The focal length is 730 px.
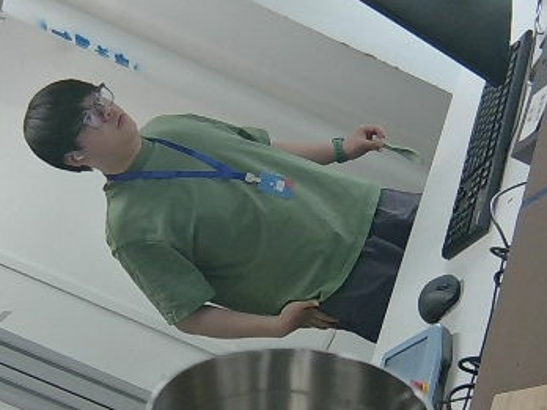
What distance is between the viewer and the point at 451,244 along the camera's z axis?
1.310 meters

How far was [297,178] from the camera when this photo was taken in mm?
1853

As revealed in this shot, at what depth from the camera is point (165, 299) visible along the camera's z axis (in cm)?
173.4

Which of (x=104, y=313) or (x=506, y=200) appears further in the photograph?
(x=104, y=313)

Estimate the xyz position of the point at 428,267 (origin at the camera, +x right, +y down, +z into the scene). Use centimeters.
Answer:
(29.5, 12.1, 141.3)

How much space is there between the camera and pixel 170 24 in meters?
2.619

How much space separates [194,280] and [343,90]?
3.719ft

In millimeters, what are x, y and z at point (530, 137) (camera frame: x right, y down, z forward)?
(351, -91, 1040)

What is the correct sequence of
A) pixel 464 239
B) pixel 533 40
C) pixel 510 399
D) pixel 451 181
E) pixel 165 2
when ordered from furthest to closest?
pixel 165 2
pixel 451 181
pixel 533 40
pixel 464 239
pixel 510 399

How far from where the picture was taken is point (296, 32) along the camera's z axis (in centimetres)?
245.4

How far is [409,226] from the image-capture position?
1804mm

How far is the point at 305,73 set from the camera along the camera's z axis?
8.539ft

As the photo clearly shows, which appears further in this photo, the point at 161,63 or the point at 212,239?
the point at 161,63

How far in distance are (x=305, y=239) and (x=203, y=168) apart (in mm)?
306

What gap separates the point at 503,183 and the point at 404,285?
0.343m

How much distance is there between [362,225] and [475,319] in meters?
0.719

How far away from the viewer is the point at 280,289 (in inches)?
69.98

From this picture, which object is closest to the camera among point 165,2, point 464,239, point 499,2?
point 499,2

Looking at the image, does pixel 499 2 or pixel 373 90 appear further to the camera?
pixel 373 90

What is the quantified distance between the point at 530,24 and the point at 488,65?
1.532 ft

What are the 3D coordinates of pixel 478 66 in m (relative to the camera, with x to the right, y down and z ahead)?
(0.273, -0.183, 1.021)

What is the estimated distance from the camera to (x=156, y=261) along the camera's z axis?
5.674 feet

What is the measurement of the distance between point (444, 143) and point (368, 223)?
10.52 inches
